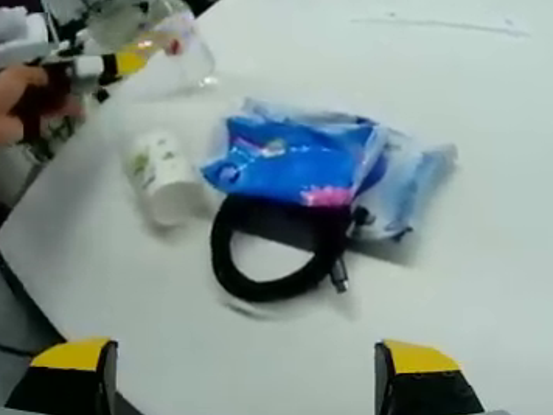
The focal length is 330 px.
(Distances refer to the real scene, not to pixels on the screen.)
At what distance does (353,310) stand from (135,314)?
0.182 meters

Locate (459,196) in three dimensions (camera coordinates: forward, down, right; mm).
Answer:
(239, -7, 149)

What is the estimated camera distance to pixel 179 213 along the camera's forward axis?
297 millimetres

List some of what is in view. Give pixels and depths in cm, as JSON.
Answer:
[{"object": "small white cup-like container", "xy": [160, 177], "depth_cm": 27.1}]

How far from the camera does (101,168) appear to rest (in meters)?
0.425

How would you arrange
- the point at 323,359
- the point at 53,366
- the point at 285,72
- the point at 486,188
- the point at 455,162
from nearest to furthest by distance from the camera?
the point at 53,366 < the point at 323,359 < the point at 486,188 < the point at 455,162 < the point at 285,72

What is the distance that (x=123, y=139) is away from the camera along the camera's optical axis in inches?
18.00

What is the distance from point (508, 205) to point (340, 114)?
18.2 cm

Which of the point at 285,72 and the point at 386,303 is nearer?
the point at 386,303

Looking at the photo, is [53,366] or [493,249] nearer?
[53,366]

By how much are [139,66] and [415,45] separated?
36.2 cm

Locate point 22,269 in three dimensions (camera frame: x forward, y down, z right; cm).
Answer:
(34.5, 9.1, -34.0)

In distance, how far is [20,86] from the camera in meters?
0.239

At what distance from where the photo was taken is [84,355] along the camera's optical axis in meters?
0.086

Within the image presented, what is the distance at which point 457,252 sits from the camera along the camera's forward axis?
21.4 centimetres

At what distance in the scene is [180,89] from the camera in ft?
1.627

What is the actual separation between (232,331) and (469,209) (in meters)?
0.204

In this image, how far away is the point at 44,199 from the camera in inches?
17.13
